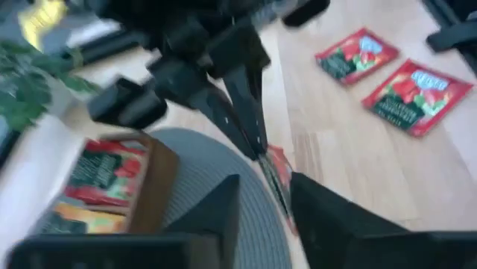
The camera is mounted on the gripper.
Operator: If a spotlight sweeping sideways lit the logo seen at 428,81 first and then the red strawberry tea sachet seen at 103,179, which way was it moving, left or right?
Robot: left
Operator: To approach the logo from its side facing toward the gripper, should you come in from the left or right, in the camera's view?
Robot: left
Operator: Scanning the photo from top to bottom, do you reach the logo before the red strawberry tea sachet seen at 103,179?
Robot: yes
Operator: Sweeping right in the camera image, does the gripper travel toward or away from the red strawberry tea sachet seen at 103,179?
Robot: away from
